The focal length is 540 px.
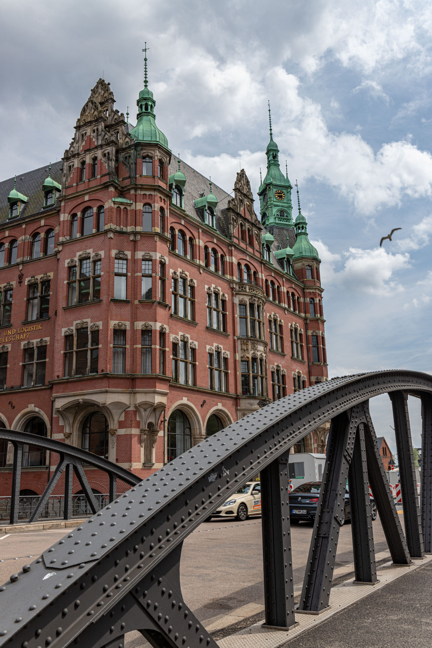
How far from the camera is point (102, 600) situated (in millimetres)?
2287

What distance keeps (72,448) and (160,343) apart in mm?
15331

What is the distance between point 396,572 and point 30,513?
53.6ft

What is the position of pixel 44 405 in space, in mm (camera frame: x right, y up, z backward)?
(-8900, -4201, -27812)

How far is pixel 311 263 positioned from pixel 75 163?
23738mm

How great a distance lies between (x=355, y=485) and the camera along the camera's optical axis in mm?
5512

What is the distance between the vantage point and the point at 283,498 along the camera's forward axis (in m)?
4.11

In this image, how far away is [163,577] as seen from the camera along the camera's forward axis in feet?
8.64

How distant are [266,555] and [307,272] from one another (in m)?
43.1

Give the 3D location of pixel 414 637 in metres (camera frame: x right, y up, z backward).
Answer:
(1.49, -2.36, -4.04)

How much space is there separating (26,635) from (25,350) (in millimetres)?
29549

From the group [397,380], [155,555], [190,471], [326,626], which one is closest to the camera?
[155,555]

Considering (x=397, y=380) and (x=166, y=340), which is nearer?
(x=397, y=380)

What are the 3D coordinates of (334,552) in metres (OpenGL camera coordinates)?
(1.03, -2.00, -4.70)

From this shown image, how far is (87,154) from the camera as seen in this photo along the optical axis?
28.7 m

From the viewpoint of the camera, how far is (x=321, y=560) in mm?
4652

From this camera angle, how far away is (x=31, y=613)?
2057 millimetres

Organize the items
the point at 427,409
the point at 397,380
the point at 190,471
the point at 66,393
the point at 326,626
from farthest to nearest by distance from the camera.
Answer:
the point at 66,393 → the point at 427,409 → the point at 397,380 → the point at 326,626 → the point at 190,471

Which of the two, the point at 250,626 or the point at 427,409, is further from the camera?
the point at 427,409

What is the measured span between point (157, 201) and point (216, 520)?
52.3ft

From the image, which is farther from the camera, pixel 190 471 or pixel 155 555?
pixel 190 471

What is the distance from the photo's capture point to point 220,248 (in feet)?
112

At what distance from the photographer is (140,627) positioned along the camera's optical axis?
250cm
